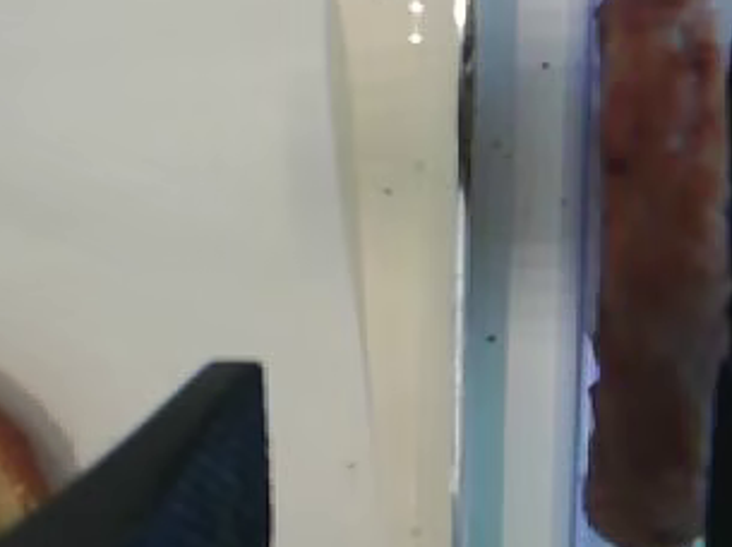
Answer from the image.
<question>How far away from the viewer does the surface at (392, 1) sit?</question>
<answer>21.3 centimetres</answer>
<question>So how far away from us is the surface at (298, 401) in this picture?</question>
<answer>24.1 centimetres</answer>
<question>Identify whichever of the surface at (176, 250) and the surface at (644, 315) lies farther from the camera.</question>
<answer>The surface at (176, 250)</answer>
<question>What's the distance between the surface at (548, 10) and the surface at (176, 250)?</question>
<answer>8.5 centimetres</answer>
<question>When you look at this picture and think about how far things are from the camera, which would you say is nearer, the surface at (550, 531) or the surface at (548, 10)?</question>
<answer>The surface at (548, 10)</answer>
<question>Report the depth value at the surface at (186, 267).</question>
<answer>23.4 centimetres</answer>
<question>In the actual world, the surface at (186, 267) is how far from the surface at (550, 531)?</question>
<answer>9.3 centimetres</answer>
